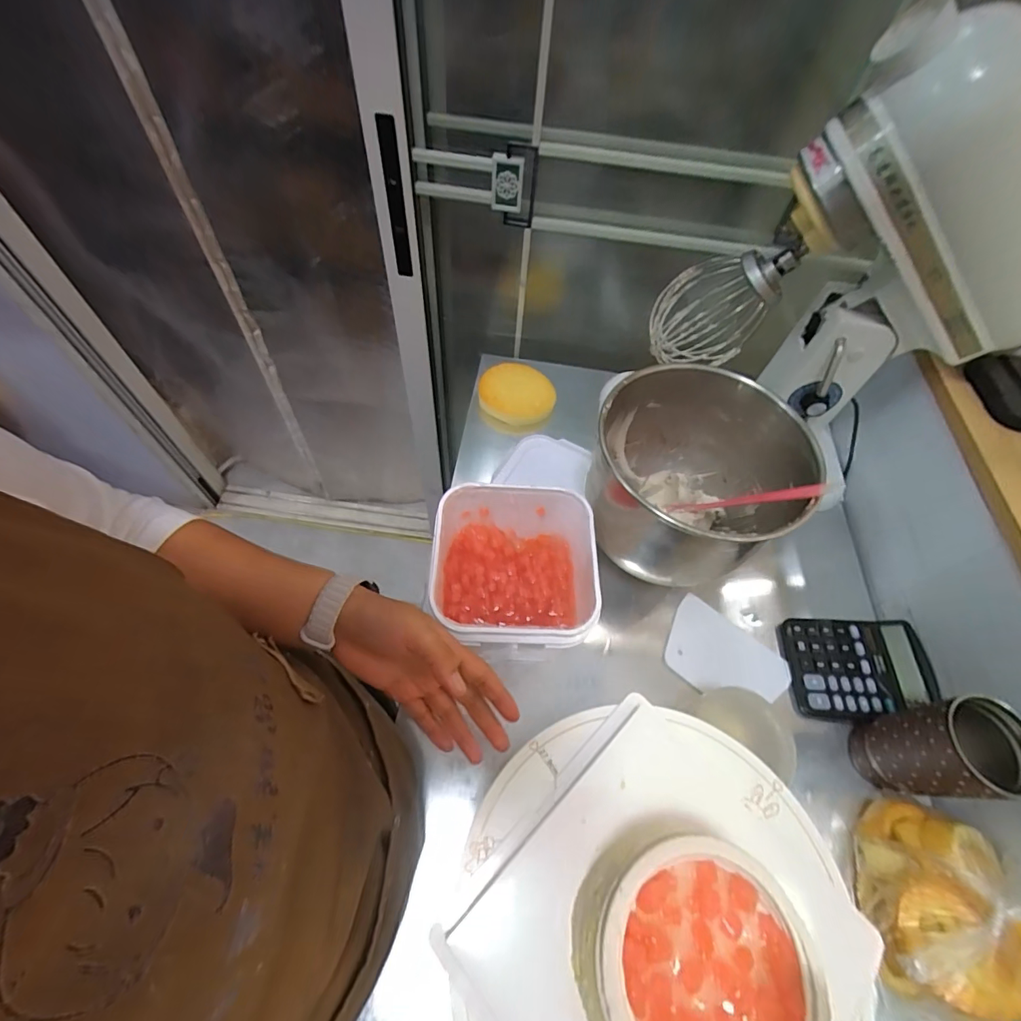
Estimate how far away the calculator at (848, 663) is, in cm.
56.2
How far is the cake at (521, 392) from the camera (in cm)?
76.1
